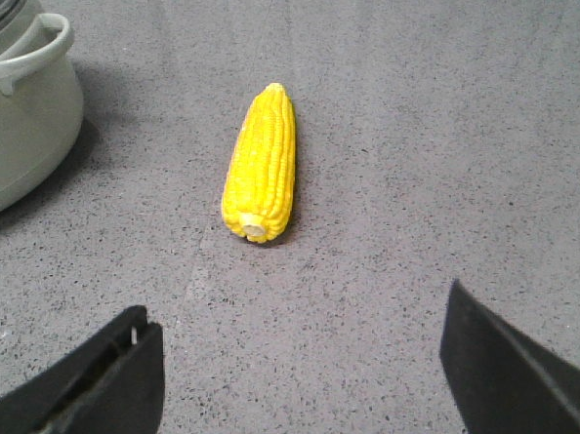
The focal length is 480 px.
Input: Say whether the corn @ (262, 169) is located less than 20 inches from the camera that shot this. Return JSON.
Output: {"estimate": true}
Input: For this image, determine the depth of pixel (496, 222). (in inches) Return JSON.
Output: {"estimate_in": 14.6}
Input: Estimate the true distance between the corn @ (262, 169) and pixel (294, 156). (in inches) Return JSON.
Output: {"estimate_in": 2.0}
